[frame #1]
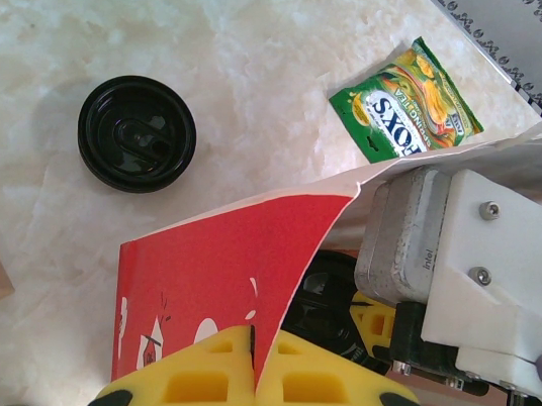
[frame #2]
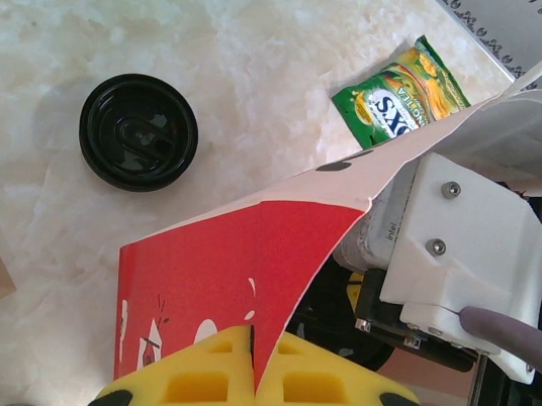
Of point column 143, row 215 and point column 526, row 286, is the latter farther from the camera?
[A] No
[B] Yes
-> [A]
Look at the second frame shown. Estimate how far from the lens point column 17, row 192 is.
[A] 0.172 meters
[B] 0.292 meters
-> [B]
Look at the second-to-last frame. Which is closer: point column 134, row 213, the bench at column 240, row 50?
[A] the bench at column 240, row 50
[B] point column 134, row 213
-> [B]
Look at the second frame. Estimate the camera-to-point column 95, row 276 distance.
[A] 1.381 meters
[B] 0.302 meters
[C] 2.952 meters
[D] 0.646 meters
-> [B]
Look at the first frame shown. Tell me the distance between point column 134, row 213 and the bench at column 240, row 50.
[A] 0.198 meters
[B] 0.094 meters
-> [A]
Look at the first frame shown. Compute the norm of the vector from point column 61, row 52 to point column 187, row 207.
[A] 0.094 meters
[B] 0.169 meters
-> [B]
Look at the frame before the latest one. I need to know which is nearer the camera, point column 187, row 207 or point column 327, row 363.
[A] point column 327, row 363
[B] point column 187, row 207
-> [A]
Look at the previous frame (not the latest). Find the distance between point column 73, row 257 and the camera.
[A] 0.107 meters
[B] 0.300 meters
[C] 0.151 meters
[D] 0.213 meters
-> [B]
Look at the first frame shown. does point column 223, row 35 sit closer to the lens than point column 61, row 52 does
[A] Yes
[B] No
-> [B]
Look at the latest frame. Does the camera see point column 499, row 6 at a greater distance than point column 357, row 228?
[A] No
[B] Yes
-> [B]
